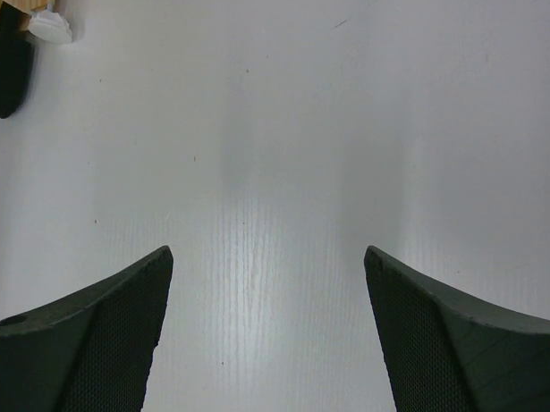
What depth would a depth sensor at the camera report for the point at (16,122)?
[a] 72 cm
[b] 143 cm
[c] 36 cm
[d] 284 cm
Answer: c
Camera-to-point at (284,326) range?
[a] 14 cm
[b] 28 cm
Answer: b
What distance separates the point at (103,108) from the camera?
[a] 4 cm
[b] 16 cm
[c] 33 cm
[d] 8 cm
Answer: c
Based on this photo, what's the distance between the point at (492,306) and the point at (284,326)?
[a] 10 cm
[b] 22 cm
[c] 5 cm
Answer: b
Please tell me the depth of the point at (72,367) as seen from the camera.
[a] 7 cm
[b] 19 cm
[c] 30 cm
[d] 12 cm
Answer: a
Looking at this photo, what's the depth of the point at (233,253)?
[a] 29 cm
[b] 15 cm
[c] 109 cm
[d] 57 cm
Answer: a
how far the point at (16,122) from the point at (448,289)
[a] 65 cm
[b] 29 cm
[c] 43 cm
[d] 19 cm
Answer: c
